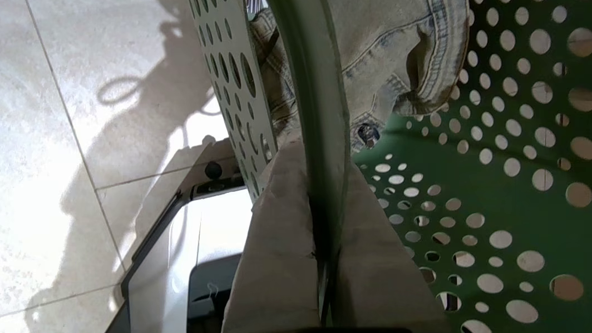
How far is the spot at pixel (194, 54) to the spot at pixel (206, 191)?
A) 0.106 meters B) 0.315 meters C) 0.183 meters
B
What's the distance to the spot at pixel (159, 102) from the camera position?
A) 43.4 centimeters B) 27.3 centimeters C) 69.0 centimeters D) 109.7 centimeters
C
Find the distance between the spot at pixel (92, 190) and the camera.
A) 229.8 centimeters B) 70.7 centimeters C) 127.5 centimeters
B
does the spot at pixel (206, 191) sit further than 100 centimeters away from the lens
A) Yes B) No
B
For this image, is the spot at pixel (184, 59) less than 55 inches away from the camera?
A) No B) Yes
B
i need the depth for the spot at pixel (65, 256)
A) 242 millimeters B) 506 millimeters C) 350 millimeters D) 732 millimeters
D
